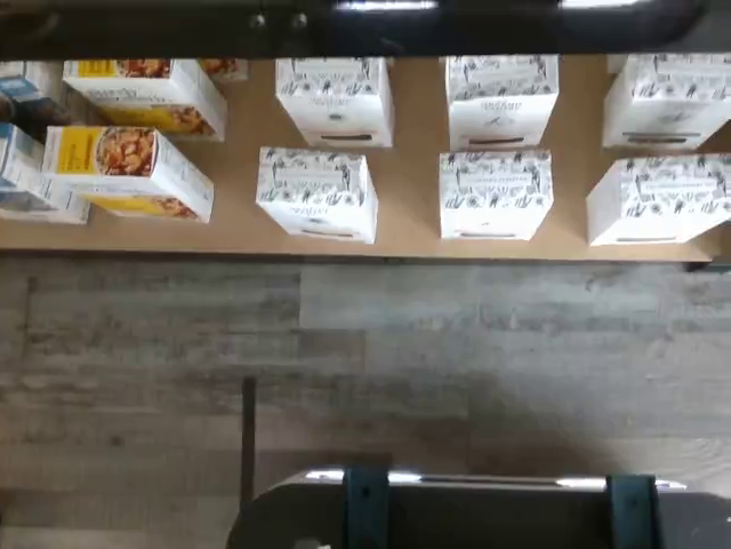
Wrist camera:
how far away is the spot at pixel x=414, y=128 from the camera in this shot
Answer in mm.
966 millimetres.
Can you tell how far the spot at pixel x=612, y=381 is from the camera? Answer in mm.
Somewhere near 958 millimetres.
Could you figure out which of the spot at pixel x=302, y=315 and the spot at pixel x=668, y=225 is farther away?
The spot at pixel x=302, y=315 is the farther one.
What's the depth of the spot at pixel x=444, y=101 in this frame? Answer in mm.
Somewhere near 967 millimetres.
